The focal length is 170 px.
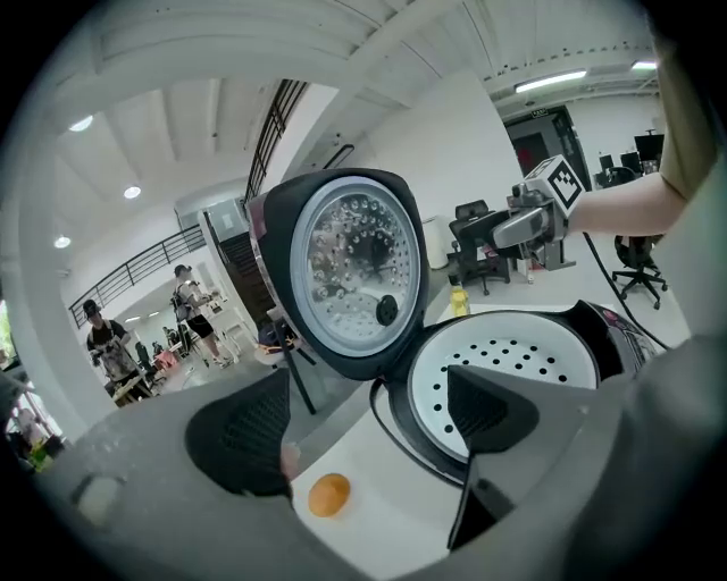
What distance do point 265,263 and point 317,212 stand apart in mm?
68

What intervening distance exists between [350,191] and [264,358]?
111.6 centimetres

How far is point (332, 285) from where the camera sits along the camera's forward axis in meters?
0.181

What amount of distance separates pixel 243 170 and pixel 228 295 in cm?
551.0

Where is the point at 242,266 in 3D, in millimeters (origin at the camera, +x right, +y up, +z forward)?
(-3155, 505, 3810)

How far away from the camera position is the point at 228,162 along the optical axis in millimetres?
4169

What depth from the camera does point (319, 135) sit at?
70.48 inches

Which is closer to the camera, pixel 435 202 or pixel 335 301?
pixel 335 301

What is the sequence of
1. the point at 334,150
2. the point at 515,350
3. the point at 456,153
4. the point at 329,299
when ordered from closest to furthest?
the point at 329,299, the point at 515,350, the point at 456,153, the point at 334,150

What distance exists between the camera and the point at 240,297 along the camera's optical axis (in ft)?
6.546

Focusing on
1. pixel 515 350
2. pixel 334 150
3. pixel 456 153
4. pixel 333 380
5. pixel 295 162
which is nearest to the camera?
pixel 515 350

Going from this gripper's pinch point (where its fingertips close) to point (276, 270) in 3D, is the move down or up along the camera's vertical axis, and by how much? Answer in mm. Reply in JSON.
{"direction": "up", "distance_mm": 65}

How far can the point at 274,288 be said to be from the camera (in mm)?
125

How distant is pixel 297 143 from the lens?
1841 millimetres

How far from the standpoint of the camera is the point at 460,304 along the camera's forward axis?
450mm

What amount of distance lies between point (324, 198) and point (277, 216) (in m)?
0.051

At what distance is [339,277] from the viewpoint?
188 millimetres

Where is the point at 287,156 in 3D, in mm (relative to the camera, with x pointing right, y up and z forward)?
(-1179, 1970, 2087)

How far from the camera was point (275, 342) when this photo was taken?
97.7 cm

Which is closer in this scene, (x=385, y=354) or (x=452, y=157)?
(x=385, y=354)

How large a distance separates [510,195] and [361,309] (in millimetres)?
2618

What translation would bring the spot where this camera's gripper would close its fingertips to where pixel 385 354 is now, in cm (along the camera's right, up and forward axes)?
(2.0, -4.3, 11.8)

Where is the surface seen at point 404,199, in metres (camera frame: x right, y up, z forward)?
(0.060, 0.134, 0.244)

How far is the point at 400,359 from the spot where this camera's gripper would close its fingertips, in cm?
16.2

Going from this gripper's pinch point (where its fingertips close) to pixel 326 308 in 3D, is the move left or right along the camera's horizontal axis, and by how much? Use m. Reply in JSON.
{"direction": "left", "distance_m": 0.049}

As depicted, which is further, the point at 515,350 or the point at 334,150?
the point at 334,150

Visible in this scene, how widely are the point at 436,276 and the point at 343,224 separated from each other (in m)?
2.248
